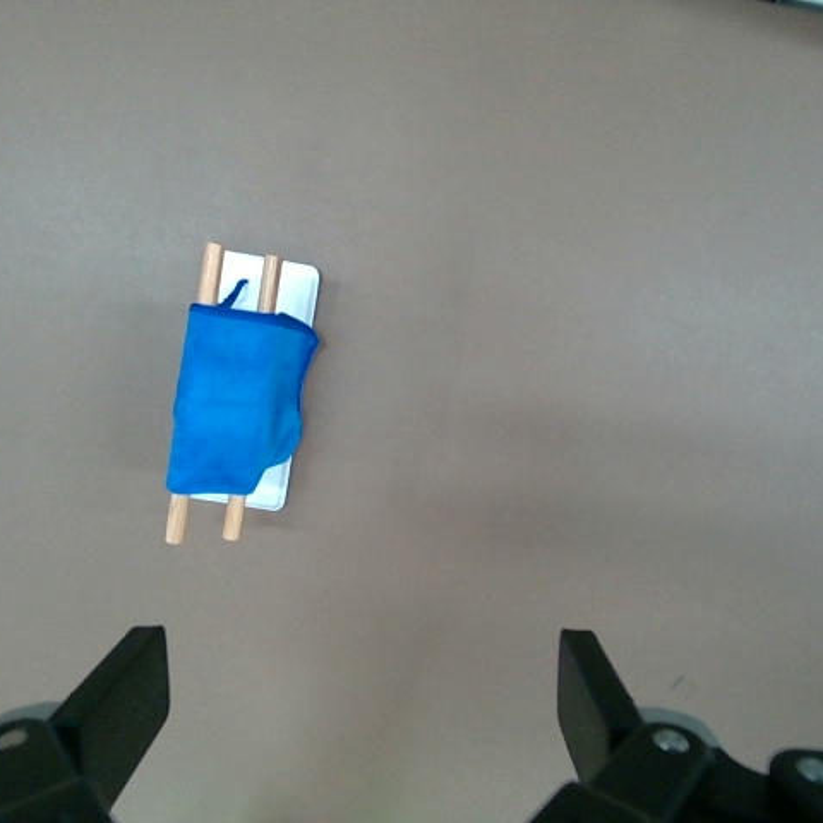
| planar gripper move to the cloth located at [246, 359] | 4.6 inches to the left, 3.0 inches up. |
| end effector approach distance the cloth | 14.6 inches. |
